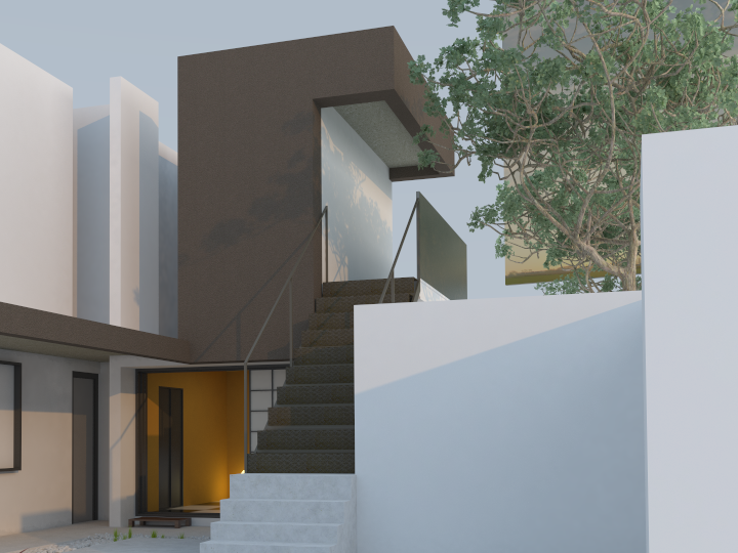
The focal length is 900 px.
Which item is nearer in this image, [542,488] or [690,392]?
[690,392]

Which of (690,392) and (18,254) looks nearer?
(690,392)

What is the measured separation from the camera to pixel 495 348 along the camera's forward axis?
25.3 ft

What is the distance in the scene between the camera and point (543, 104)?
386 inches

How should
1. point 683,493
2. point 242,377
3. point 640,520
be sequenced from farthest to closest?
point 242,377 > point 640,520 > point 683,493

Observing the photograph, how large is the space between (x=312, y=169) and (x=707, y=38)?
437cm

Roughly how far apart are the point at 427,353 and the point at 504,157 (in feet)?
9.52

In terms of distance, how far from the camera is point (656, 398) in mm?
3475

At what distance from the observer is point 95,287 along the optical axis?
1269 cm

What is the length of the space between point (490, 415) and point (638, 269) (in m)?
14.5

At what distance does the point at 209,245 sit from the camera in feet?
36.2

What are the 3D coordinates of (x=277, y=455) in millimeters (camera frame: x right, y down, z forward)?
(-856, 1658, 8293)

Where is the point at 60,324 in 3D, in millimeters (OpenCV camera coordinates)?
(-2883, 444, 8456)

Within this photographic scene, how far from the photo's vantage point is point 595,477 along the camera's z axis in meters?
7.30

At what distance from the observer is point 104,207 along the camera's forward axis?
1285 cm

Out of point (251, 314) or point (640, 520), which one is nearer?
point (640, 520)

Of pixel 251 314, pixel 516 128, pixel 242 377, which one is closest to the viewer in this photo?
pixel 516 128

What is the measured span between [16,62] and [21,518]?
5518 millimetres

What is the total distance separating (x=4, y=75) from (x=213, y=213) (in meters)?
2.94

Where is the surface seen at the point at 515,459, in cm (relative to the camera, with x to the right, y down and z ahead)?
(123, 153, 751)

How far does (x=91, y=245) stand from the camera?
1281 cm

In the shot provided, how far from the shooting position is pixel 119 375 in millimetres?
11452

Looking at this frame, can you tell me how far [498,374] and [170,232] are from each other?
8.43m
